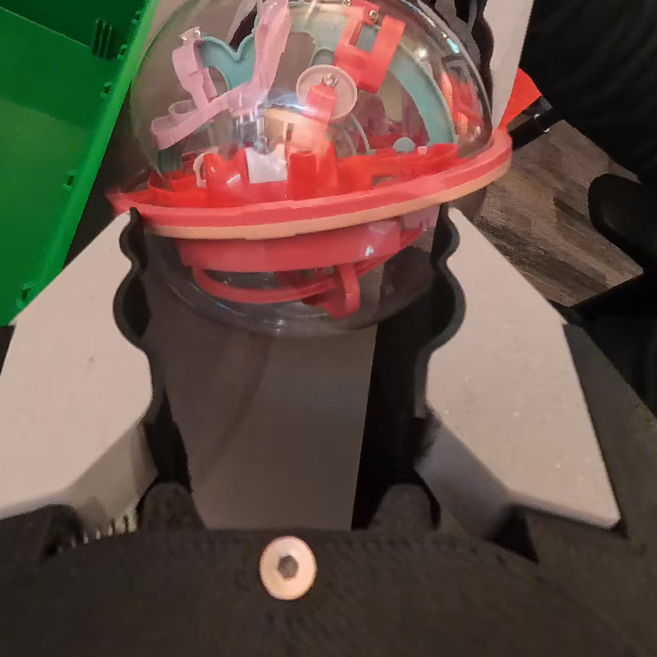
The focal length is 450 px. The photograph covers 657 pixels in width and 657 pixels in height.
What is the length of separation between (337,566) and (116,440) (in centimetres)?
3.6

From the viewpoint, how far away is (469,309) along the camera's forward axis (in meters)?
0.09

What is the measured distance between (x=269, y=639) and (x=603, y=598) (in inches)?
1.46

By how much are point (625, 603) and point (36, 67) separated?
0.31 m

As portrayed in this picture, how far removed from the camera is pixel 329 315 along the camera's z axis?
0.16 m

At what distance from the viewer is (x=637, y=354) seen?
0.37m

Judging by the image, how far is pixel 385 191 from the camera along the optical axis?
12.7 centimetres

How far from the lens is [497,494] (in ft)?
0.22

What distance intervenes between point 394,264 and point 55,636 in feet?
0.43

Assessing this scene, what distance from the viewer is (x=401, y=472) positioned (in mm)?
313

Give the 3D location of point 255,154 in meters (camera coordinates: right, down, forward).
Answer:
(-0.022, -0.053, 0.128)

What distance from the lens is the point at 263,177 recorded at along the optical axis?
0.13 metres

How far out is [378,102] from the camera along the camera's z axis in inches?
5.28

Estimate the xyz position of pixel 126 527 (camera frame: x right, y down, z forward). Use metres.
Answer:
(-0.032, 0.030, 0.076)

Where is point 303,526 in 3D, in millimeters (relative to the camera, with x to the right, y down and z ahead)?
(-16, 101, 263)

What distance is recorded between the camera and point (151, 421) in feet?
0.23

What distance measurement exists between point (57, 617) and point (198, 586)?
1.4cm
